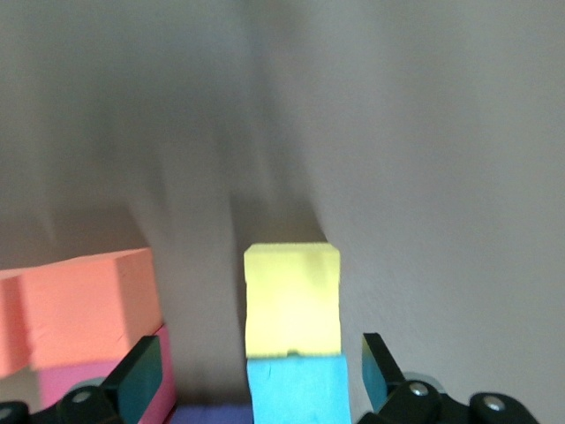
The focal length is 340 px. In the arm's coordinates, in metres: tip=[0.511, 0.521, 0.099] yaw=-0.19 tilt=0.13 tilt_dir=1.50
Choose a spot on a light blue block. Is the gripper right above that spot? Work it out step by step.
Light blue block: at (295, 389)
Spot straight below the gripper: (267, 313)
Error right in the picture ≈ 0.017 m
Error up in the picture ≈ -0.044 m
Picture right, in the arm's axes = (cos(yaw), sin(yaw)) = (cos(-0.19), sin(-0.19)) = (0.982, -0.189)
Picture up, in the arm's axes = (-sin(yaw), cos(yaw)) = (0.189, 0.982)
Move = error right × picture right + error up × picture up = 0.017 × (0.982, -0.189) + (-0.044) × (0.189, 0.982) = (0.008, -0.046) m
New position = tip + move = (0.511, 0.521) + (0.008, -0.046) = (0.519, 0.475) m
Distance to move = √(0.008² + (-0.046)²) = 0.047 m
Lined up (within 0.02 m)? 0.047 ≥ 0.02, so no
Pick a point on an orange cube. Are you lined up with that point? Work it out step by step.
Orange cube: at (91, 305)
Spot straight below the gripper: (267, 313)
Error right in the picture ≈ -0.105 m
Error up in the picture ≈ 0.006 m
Picture right, in the arm's axes = (cos(yaw), sin(yaw)) = (cos(-0.19), sin(-0.19)) = (0.982, -0.189)
Picture up, in the arm's axes = (-sin(yaw), cos(yaw)) = (0.189, 0.982)
Move = error right × picture right + error up × picture up = -0.105 × (0.982, -0.189) + 0.006 × (0.189, 0.982) = (-0.102, 0.026) m
New position = tip + move = (0.511, 0.521) + (-0.102, 0.026) = (0.409, 0.547) m
Distance to move = √((-0.102)² + 0.026²) = 0.105 m
Lined up (within 0.02 m)? 0.105 ≥ 0.02, so no
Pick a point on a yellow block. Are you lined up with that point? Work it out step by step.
Yellow block: at (293, 278)
Spot straight below the gripper: (267, 313)
Error right in the picture ≈ 0.016 m
Error up in the picture ≈ 0.021 m
Picture right, in the arm's axes = (cos(yaw), sin(yaw)) = (cos(-0.19), sin(-0.19)) = (0.982, -0.189)
Picture up, in the arm's axes = (-sin(yaw), cos(yaw)) = (0.189, 0.982)
Move = error right × picture right + error up × picture up = 0.016 × (0.982, -0.189) + 0.021 × (0.189, 0.982) = (0.020, 0.018) m
New position = tip + move = (0.511, 0.521) + (0.020, 0.018) = (0.531, 0.539) m
Distance to move = √(0.020² + 0.018²) = 0.027 m
Lined up (within 0.02 m)? 0.027 ≥ 0.02, so no
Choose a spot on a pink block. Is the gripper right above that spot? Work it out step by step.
Pink block: at (161, 405)
Spot straight below the gripper: (267, 313)
Error right in the picture ≈ -0.077 m
Error up in the picture ≈ -0.075 m
Picture right, in the arm's axes = (cos(yaw), sin(yaw)) = (cos(-0.19), sin(-0.19)) = (0.982, -0.189)
Picture up, in the arm's axes = (-sin(yaw), cos(yaw)) = (0.189, 0.982)
Move = error right × picture right + error up × picture up = -0.077 × (0.982, -0.189) + (-0.075) × (0.189, 0.982) = (-0.090, -0.059) m
New position = tip + move = (0.511, 0.521) + (-0.090, -0.059) = (0.421, 0.462) m
Distance to move = √((-0.090)² + (-0.059)²) = 0.108 m
Lined up (within 0.02 m)? 0.108 ≥ 0.02, so no
